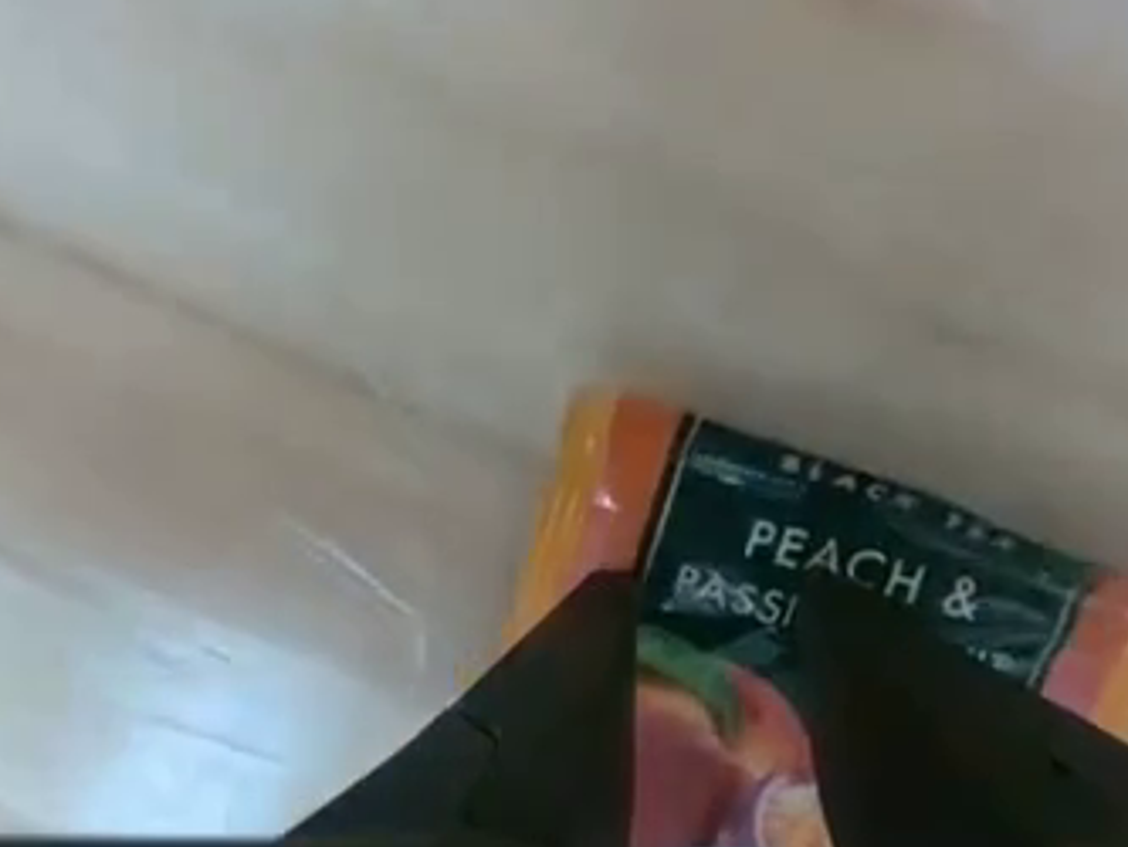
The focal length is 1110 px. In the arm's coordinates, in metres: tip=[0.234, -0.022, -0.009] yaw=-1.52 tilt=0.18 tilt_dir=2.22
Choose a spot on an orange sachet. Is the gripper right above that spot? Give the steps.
Orange sachet: at (689, 767)
Going straight down, the gripper lands at: (721, 608)
Offset right in the picture ≈ -0.002 m
Offset up in the picture ≈ -0.016 m
Picture right, in the arm's axes = (cos(yaw), sin(yaw)) = (cos(-1.52), sin(-1.52)) = (0.051, -0.999)
Picture up, in the arm's axes = (-sin(yaw), cos(yaw)) = (0.999, 0.051)
Move = offset right * picture right + offset up * picture up = -0.002 * (0.051, -0.999) + (-0.016) * (0.999, 0.051) = (-0.016, 0.001) m
Goal = tip + move = (0.234, -0.022) + (-0.016, 0.001) = (0.218, -0.021) m
Length of the move = sqrt((-0.016)^2 + 0.001^2) = 0.016 m
Lined up (within 0.02 m)? 0.016 < 0.02, so yes
